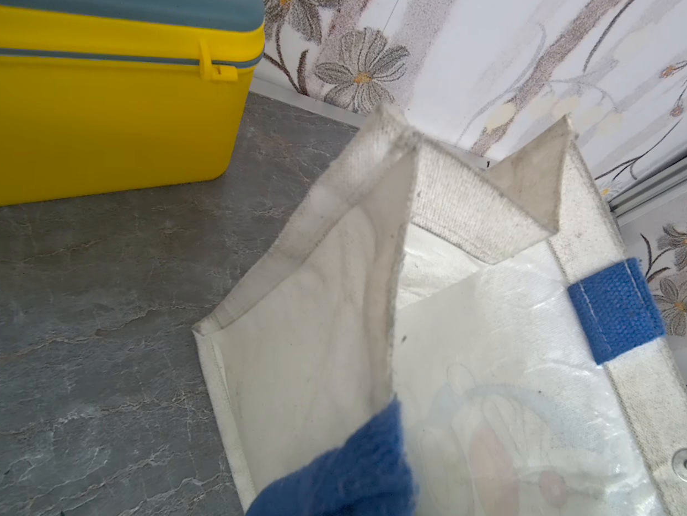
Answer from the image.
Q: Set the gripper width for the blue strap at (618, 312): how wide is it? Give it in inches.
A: To grasp the blue strap at (618, 312), the gripper must open about 1.2 inches.
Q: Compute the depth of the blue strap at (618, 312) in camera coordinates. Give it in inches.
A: The blue strap at (618, 312) is at a depth of 6.3 inches.
